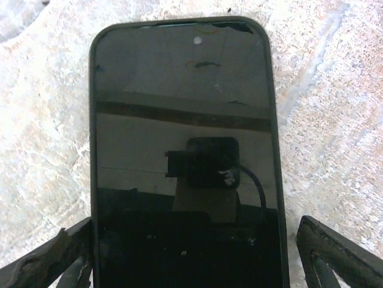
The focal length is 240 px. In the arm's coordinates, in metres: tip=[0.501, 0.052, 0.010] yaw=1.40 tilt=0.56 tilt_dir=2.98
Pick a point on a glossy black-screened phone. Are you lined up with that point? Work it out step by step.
Glossy black-screened phone: at (182, 150)
Where the gripper would land: (198, 230)
Gap right in the picture ≈ -0.007 m
Gap up in the picture ≈ 0.032 m
Picture right, in the arm's axes = (cos(yaw), sin(yaw)) = (cos(1.40), sin(1.40)) = (0.170, 0.985)
Picture up, in the arm's axes = (-sin(yaw), cos(yaw)) = (-0.985, 0.170)
Move = gap right × picture right + gap up × picture up = -0.007 × (0.170, 0.985) + 0.032 × (-0.985, 0.170) = (-0.033, -0.001) m
New position = tip + move = (0.501, 0.052) + (-0.033, -0.001) = (0.468, 0.051) m
Distance to move = √((-0.033)² + (-0.001)²) = 0.033 m
Lined up (within 0.02 m)? 0.033 ≥ 0.02, so no
